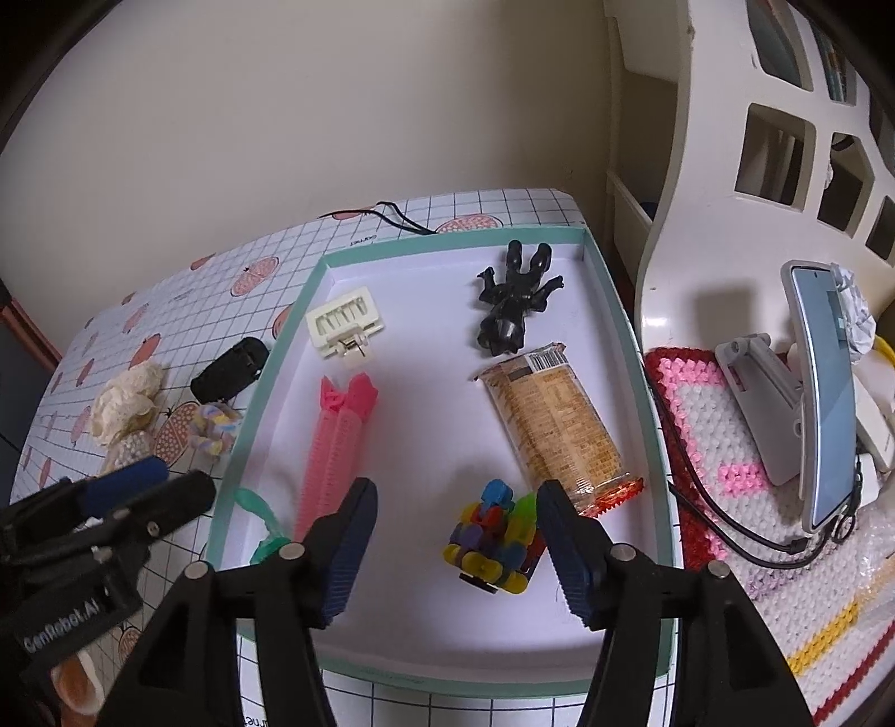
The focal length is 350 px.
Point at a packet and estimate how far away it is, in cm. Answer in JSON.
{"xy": [560, 440], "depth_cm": 15.4}
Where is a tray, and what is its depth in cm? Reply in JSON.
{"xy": [414, 627], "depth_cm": 13.7}
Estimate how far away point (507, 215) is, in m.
0.33
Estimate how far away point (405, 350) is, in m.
0.23
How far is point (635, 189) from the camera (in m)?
0.37
